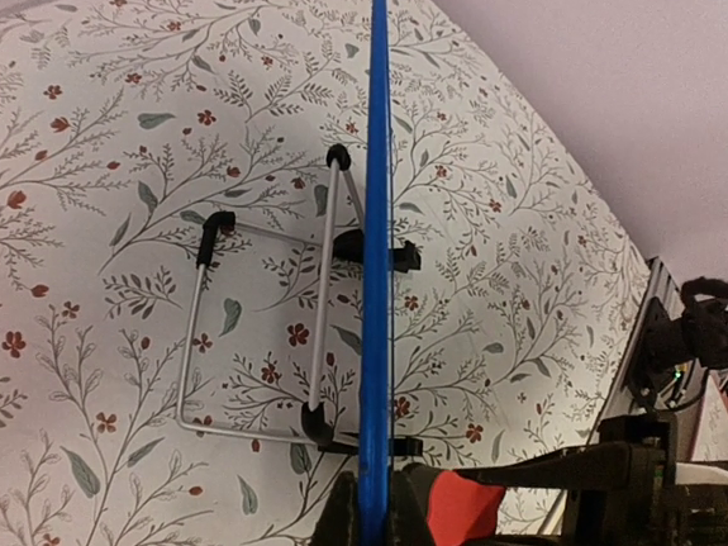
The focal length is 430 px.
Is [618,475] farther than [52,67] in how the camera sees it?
No

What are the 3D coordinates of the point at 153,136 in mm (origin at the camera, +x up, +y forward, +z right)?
(110, 308, -169)

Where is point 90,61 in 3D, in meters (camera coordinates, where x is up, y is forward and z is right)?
(0.190, 0.303, -0.247)

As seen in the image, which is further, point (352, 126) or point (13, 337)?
point (352, 126)

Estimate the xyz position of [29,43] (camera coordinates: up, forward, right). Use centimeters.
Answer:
(21.2, 27.9, -31.3)

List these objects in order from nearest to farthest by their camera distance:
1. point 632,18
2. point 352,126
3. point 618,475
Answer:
point 618,475 → point 352,126 → point 632,18

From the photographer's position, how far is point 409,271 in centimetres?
36.9

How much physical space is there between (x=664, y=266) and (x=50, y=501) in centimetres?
86.6

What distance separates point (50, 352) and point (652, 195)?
2.639 ft

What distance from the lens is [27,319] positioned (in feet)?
0.713

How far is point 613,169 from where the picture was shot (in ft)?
2.067

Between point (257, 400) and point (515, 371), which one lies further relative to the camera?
point (515, 371)

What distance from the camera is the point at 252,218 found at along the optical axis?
0.322 m

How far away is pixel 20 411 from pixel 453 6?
804 millimetres

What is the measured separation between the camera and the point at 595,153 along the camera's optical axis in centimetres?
63.7

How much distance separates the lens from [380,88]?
0.411ft

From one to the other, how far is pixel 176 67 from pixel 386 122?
322 millimetres

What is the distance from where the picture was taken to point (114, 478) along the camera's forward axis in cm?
20.9

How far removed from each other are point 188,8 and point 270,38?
0.100 metres

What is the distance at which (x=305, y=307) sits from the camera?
1.028 feet

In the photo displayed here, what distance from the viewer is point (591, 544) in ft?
0.504

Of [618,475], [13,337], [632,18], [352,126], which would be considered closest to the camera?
[618,475]

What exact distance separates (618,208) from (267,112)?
609 mm
